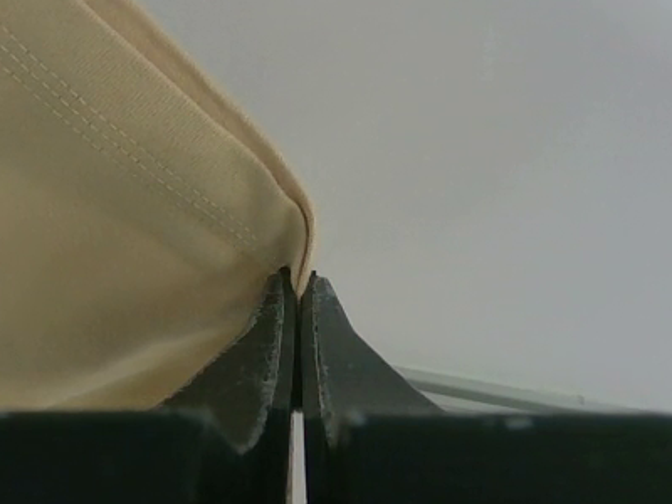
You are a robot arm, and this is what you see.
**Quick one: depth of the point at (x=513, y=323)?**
0.501 m

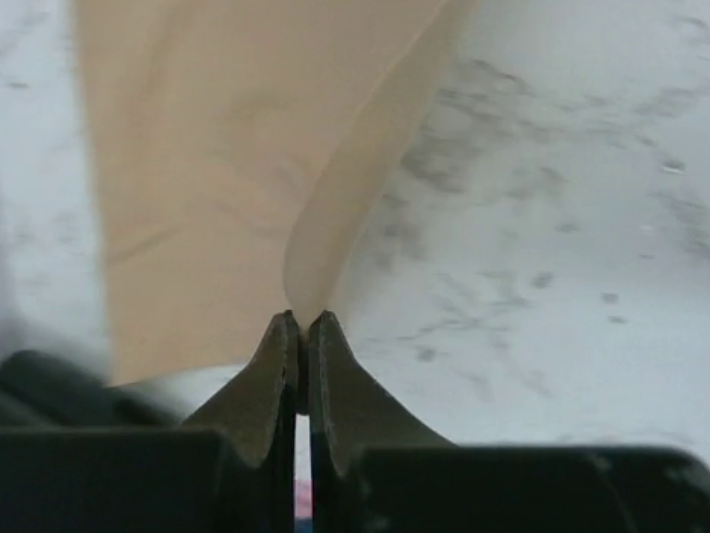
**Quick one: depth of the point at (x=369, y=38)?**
0.336 m

